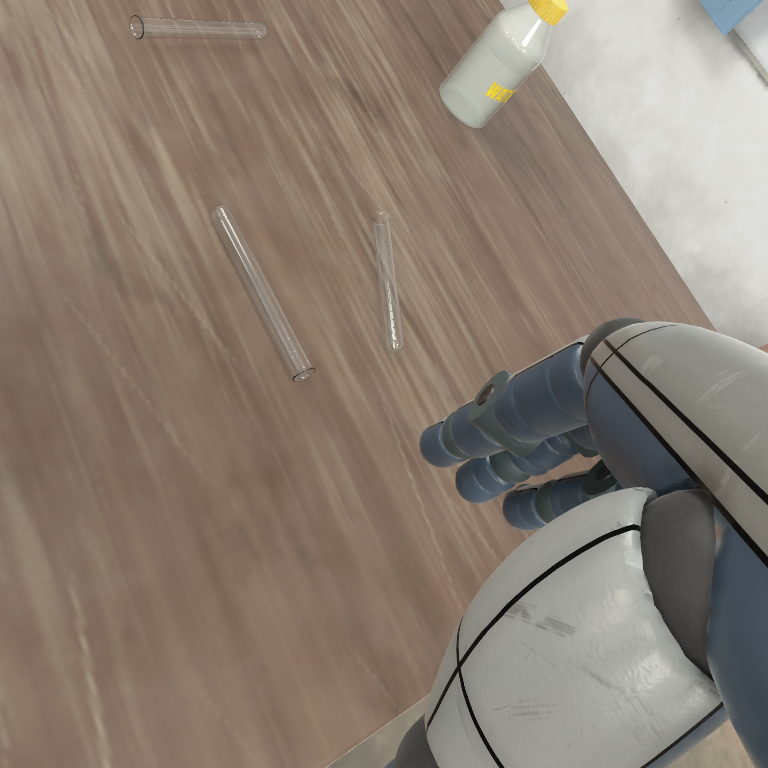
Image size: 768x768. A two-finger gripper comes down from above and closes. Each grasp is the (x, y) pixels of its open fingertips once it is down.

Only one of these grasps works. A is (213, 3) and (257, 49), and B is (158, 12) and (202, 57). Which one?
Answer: B

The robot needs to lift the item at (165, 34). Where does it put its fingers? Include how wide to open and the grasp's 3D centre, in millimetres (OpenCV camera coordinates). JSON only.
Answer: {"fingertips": [[198, 16], [228, 54]], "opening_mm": 46, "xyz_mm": [-157, -319, 629]}

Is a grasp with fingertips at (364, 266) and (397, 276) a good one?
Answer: Yes

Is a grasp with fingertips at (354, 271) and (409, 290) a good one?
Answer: Yes

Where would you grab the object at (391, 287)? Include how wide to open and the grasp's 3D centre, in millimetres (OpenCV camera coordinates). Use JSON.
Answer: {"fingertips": [[366, 276], [399, 288]], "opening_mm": 35, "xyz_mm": [-1, -88, 595]}

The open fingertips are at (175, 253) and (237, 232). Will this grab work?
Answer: No

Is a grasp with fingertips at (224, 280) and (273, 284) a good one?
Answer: Yes

